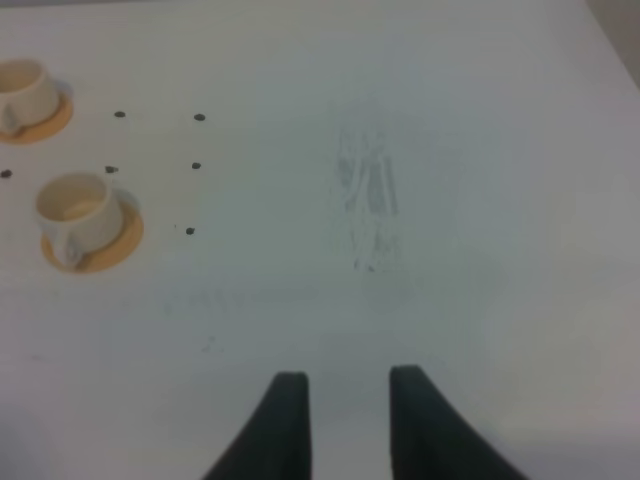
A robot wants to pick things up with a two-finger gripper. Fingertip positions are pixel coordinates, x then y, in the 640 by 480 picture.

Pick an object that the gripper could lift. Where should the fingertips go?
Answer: [[32, 247], [136, 204]]

